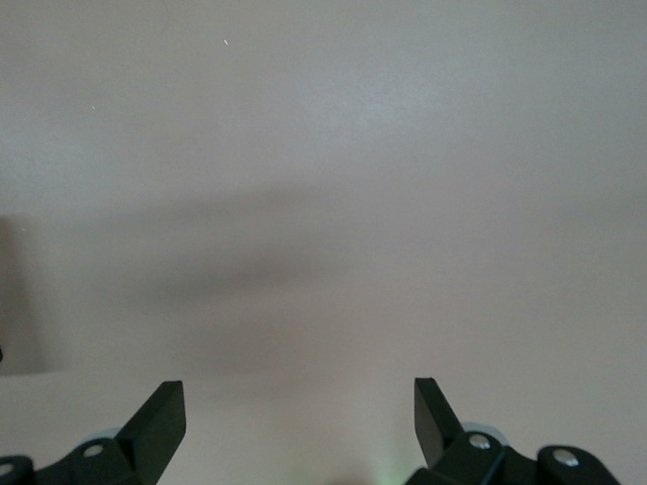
Estimate depth: pixel (111, 81).
=> 51.0 centimeters, roughly.
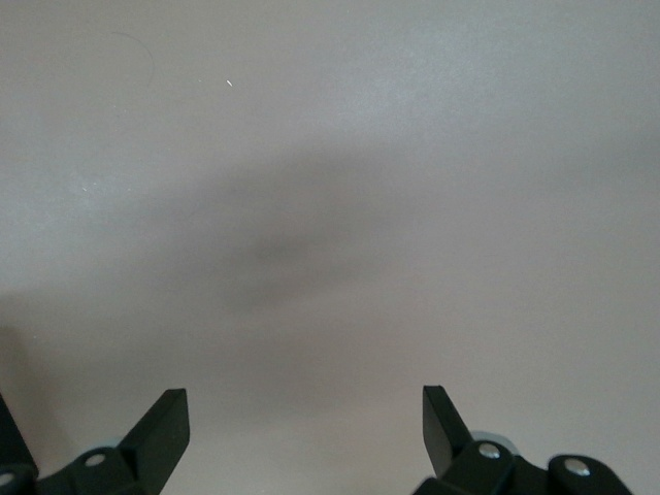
Estimate depth: pixel (41, 403).
=> 52.4 centimeters, roughly.
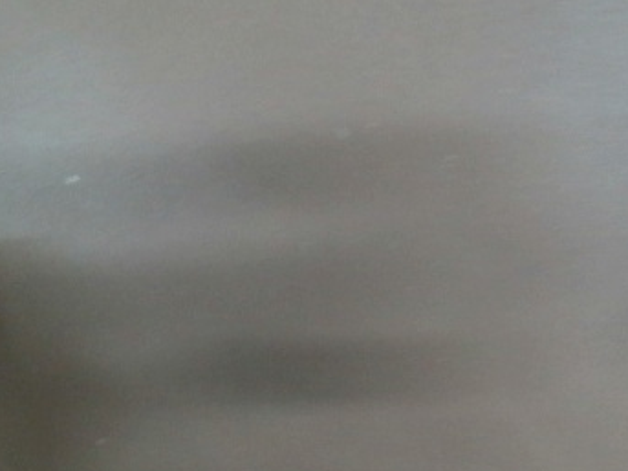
Estimate depth: pixel (403, 389).
=> 33.5 centimeters, roughly.
